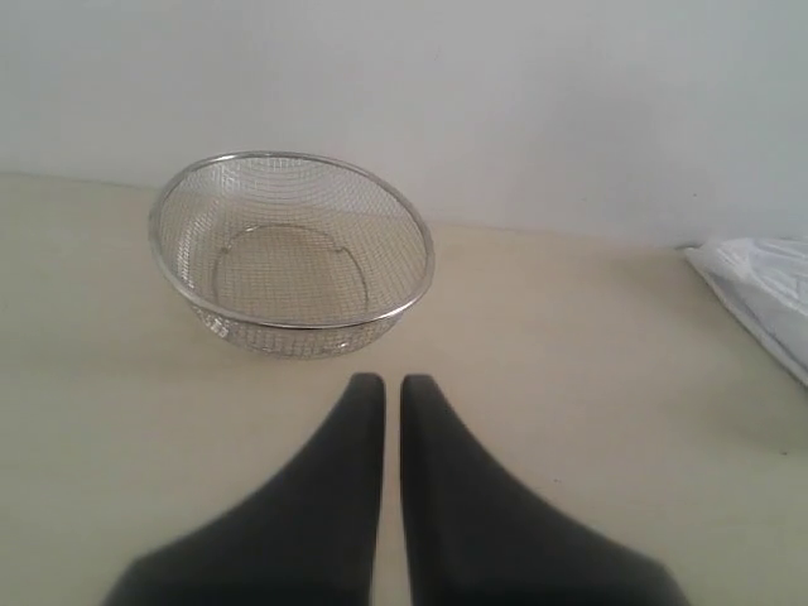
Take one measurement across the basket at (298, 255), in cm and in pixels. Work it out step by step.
True span ≈ 19.2 cm
Edge pixels: (154, 255), (433, 255)
Span in pixels = 433 - 154 = 279 px
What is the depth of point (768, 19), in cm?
58.1
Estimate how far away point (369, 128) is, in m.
0.645
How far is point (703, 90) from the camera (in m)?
0.617
